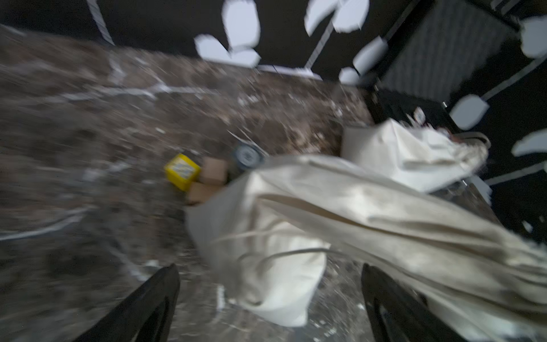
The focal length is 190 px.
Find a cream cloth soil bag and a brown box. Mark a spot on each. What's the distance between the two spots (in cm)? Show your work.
Cream cloth soil bag: pixel (414, 156), depth ≈ 33.5 cm
Brown box: pixel (213, 175), depth ≈ 25.4 cm
Difference across the image ≈ 33.0 cm
Depth difference = 33.5 − 25.4 = 8.1 cm
Distance = √(difference across the image² + depth difference²) = √(33.0² + 8.1²) = 34.0 cm
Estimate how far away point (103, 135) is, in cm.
26.0
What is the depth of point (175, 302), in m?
0.10
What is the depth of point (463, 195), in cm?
47.6
